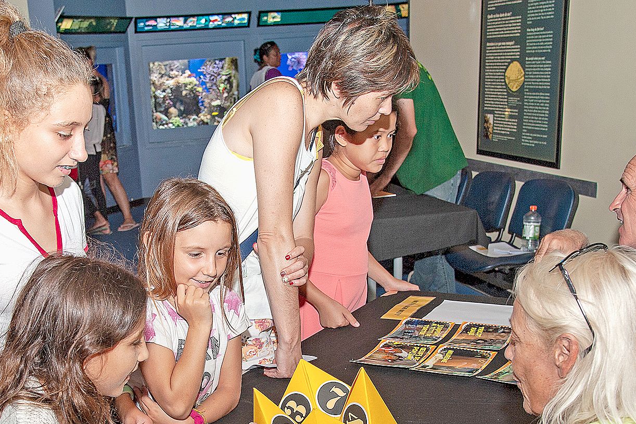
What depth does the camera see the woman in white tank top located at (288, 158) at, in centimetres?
Roughly 202 centimetres.

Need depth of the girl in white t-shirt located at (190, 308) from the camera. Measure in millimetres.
The girl in white t-shirt located at (190, 308) sits about 1881 millimetres away.

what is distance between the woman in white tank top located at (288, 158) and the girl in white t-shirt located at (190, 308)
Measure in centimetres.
That's roughly 37 centimetres.

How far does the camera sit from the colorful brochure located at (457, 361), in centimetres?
Approximately 209 centimetres.

